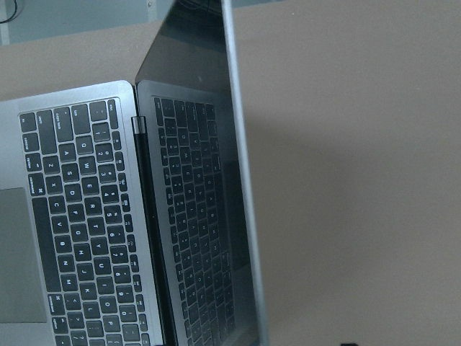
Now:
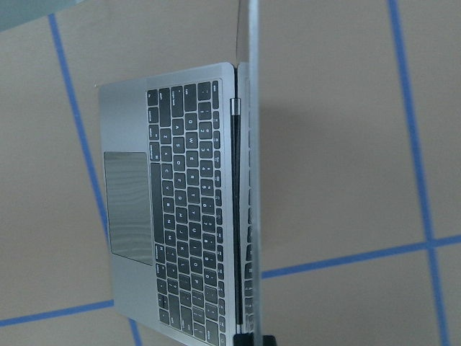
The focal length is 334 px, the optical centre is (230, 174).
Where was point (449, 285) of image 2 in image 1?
out of view
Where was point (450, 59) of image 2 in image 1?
out of view
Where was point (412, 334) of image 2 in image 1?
out of view
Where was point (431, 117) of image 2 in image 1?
out of view
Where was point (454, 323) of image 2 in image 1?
out of view
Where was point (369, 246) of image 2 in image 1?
out of view
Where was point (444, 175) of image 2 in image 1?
out of view
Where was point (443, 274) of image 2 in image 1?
out of view
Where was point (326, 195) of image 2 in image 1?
out of view
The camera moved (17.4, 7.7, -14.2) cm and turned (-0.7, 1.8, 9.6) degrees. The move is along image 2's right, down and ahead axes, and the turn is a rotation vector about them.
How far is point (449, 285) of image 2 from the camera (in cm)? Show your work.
Same point in image 1: out of view, so can't triangulate
Depth by eye ≈ 40.9 cm
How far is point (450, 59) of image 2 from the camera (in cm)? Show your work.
Same point in image 1: out of view, so can't triangulate
Depth by eye ≈ 37.5 cm
